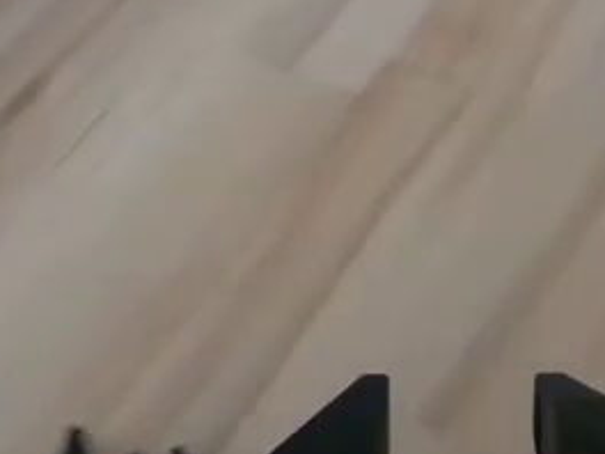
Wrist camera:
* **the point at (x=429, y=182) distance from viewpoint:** 0.170 m
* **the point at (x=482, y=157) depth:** 0.171 m
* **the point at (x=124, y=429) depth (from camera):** 0.153 m
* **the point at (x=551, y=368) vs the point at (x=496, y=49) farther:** the point at (x=496, y=49)
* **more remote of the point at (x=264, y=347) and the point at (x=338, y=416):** the point at (x=264, y=347)
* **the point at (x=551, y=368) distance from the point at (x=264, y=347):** 0.058 m
